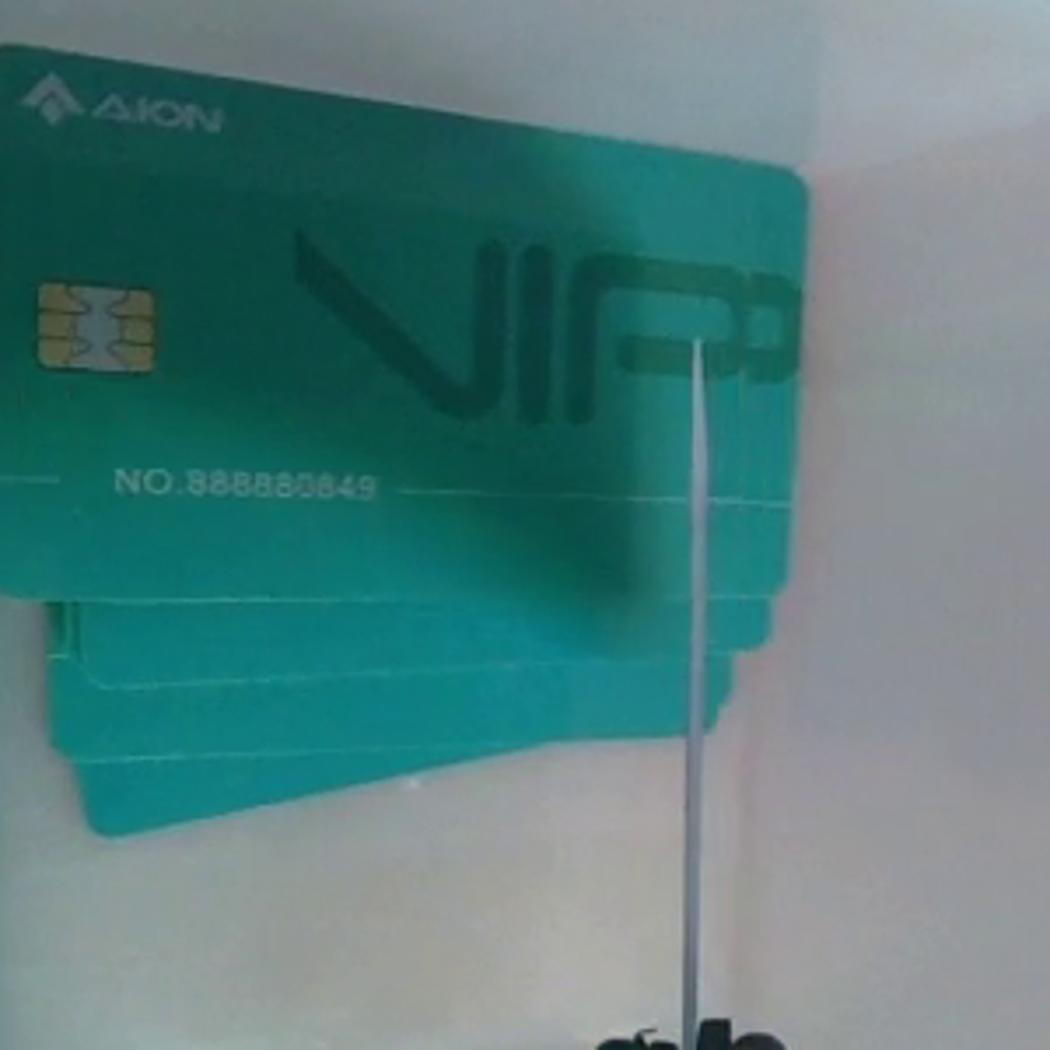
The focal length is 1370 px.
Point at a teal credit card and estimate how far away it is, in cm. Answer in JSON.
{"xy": [320, 348], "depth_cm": 14.7}
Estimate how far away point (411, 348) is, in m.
0.15
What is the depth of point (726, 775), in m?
0.20
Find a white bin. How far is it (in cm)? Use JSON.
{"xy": [295, 1030], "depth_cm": 17.3}
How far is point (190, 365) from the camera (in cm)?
14.1
